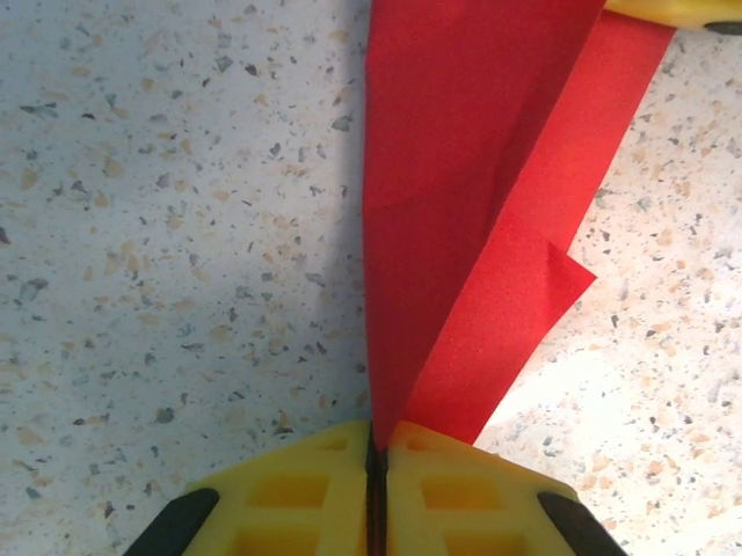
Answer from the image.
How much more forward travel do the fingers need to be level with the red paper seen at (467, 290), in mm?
Approx. 16 millimeters
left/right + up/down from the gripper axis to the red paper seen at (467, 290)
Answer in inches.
0.7 inches right; 1.1 inches up
